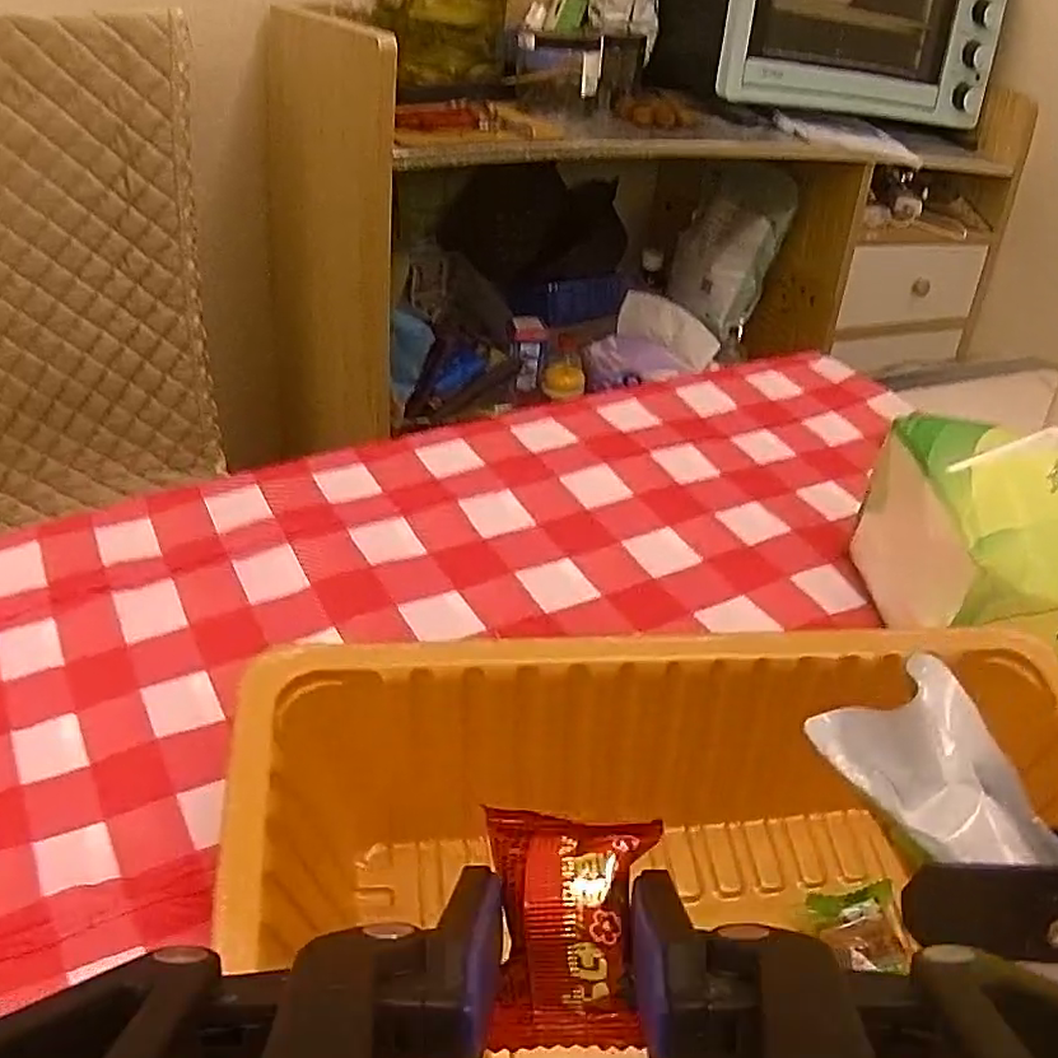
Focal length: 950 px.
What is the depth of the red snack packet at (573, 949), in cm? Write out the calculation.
Actual span ≈ 3.6 cm
Edges: (573, 821), (573, 1045)
Apparent span = 1045 − 821 = 224 px
Depth = focal length × actual span / apparent span = 950 × 3.6 / 224 = 15.3 cm
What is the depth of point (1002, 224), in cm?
113.5
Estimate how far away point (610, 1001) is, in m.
0.14
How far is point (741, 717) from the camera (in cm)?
30.2
